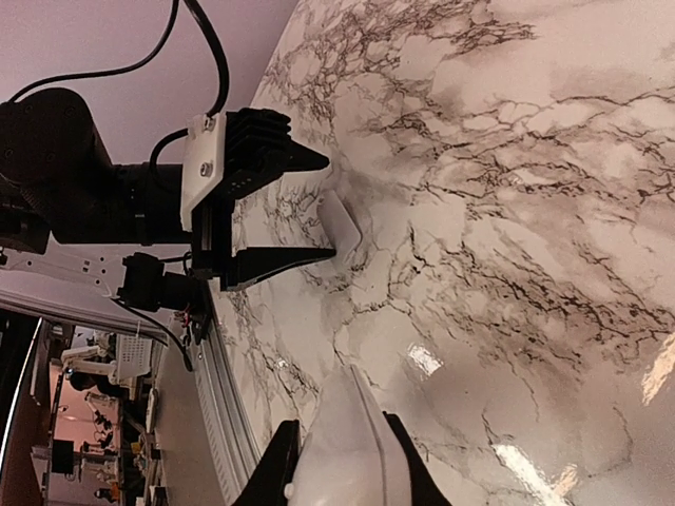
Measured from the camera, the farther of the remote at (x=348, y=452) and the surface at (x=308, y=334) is the surface at (x=308, y=334).
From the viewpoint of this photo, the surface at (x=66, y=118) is 14 cm away.
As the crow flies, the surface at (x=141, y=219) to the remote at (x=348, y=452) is 20 cm.
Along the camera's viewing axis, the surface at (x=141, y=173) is 21 cm out.
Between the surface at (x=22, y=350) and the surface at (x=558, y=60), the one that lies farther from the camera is the surface at (x=22, y=350).
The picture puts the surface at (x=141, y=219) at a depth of 21 cm.
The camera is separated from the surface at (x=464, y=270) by 17 cm.
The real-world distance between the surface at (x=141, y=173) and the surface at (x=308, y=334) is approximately 17 cm.
